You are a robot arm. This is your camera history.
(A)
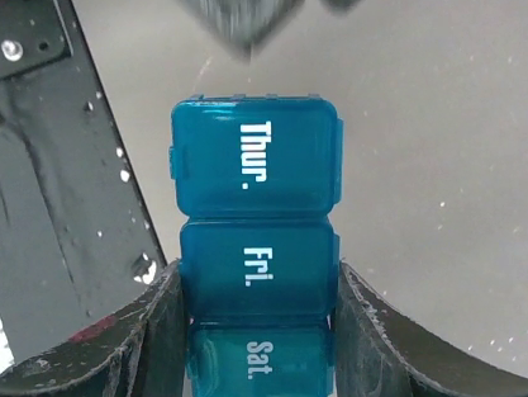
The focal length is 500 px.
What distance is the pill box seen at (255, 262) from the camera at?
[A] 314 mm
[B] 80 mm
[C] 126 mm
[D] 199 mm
C
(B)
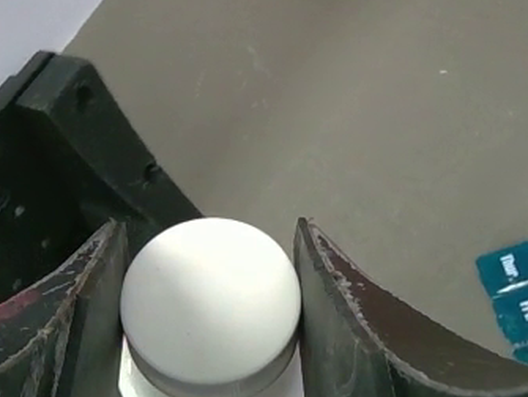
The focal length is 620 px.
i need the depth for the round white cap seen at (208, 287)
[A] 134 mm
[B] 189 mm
A
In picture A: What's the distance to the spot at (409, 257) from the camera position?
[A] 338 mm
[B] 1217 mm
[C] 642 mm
A
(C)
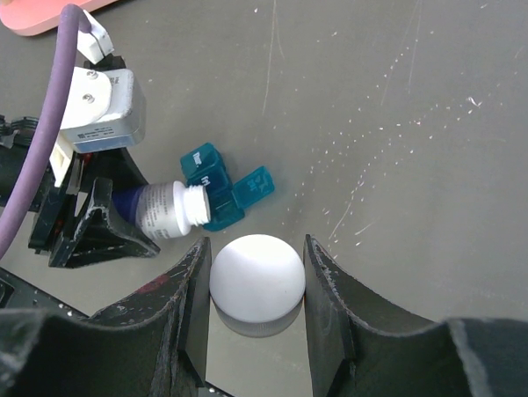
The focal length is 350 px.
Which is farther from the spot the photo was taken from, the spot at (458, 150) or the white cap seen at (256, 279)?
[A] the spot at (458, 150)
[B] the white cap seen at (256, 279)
A
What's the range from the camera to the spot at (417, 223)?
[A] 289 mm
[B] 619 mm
A
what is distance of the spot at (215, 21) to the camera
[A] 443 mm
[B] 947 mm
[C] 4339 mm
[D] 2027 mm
A
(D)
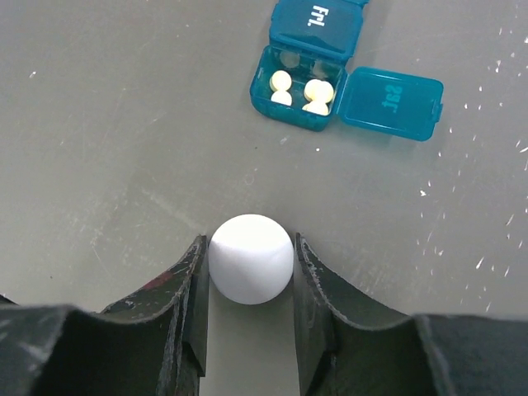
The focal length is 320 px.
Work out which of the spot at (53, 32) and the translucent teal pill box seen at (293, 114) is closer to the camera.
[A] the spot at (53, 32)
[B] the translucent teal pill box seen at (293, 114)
B
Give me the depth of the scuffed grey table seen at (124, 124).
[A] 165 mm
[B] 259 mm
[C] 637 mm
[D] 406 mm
A
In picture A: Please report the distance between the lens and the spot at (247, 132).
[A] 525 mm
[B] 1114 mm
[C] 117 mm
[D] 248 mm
C
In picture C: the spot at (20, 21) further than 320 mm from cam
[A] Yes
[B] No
A
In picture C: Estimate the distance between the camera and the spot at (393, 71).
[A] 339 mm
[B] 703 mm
A
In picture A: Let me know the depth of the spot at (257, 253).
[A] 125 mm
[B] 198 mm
A
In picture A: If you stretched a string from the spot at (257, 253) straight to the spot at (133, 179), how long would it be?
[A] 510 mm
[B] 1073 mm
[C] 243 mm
C
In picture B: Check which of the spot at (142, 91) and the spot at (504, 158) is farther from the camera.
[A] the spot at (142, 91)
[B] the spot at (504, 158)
A
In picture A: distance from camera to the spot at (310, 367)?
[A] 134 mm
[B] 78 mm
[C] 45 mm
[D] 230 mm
A
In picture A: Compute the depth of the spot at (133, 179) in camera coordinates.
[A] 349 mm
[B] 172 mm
A
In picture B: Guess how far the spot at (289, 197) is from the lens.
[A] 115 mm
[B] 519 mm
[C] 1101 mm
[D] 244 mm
B
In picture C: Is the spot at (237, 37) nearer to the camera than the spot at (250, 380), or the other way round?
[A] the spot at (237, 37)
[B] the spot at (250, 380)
B
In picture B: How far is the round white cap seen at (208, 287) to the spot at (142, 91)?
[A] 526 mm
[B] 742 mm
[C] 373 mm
A
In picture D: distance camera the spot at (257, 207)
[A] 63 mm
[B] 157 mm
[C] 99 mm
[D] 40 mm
B
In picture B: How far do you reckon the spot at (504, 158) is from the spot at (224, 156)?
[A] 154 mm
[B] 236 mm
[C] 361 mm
B
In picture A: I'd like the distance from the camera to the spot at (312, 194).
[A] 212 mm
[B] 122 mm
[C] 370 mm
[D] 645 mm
B
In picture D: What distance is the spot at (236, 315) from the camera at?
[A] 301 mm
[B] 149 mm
B
